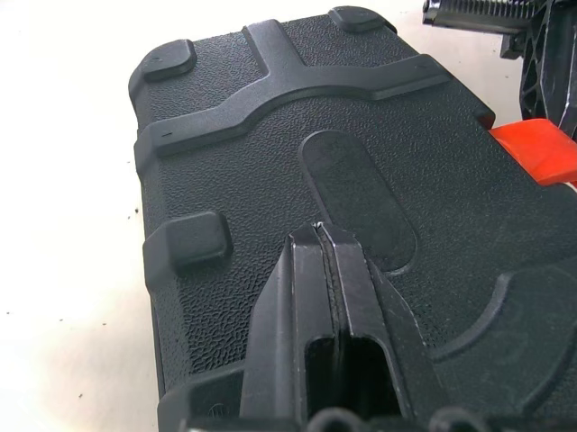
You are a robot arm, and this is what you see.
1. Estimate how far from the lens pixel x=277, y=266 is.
74mm.
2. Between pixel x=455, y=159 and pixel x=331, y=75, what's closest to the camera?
Pixel x=455, y=159.
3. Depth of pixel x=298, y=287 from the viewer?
65mm.
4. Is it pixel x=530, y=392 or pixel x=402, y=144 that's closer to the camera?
Pixel x=530, y=392.
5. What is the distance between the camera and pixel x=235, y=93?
138mm.
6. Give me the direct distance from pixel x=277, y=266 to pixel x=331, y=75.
96mm.
